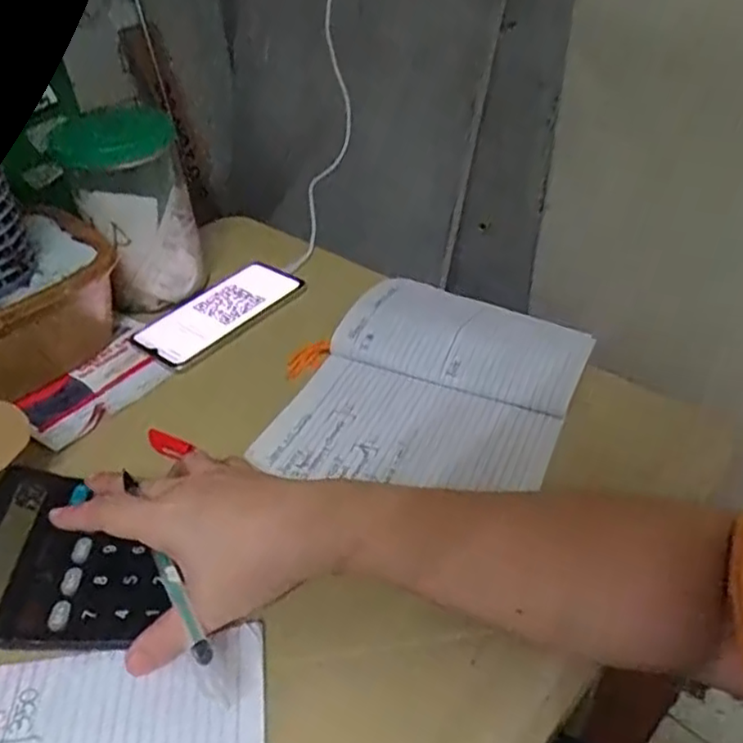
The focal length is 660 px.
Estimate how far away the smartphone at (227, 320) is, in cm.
60.3
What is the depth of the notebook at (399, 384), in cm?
52.0
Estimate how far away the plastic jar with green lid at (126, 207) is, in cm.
60.4
